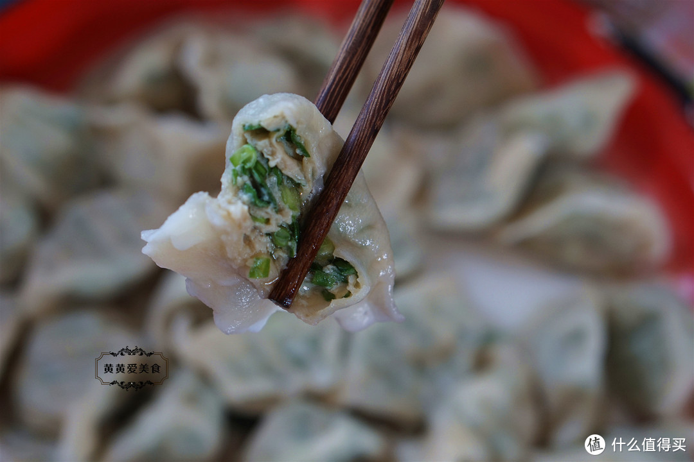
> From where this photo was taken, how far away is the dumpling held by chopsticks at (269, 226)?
13.8 centimetres
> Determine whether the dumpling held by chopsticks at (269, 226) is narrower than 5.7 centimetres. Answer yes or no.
yes
